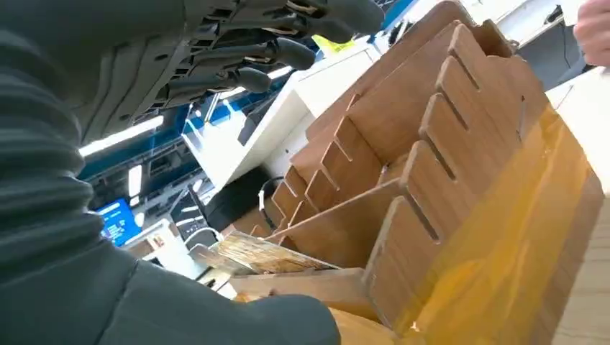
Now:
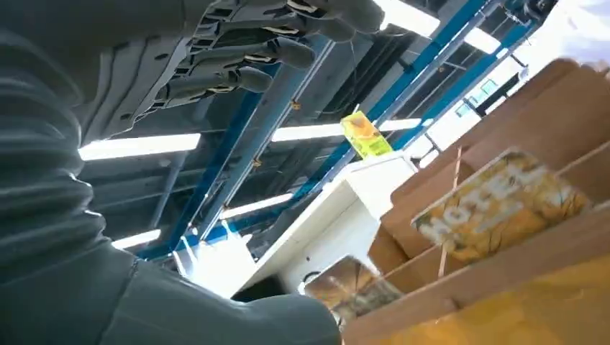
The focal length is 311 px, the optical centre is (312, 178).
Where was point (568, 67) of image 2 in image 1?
[456, 7]
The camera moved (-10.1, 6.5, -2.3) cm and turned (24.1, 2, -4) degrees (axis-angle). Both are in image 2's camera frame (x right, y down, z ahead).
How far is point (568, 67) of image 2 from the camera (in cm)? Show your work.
Same point in image 1: (456, 7)
Lens distortion: small
With the camera's turn undone = (456, 7) rotated by (-24.1, -2, 4) degrees = (433, 162)
Shift in x = 433 - 568 = -135 px
Pixels from centre = 433 - 312 = 121 px
Depth = (focal length · move right - pixels from centre · move ahead) / shift = (311 · (-10.1) - 121 · (-2.3)) / (-135) = (-3141.1 - (-278.3)) / (-135) = -2862.8 / (-135) = 21.2 cm
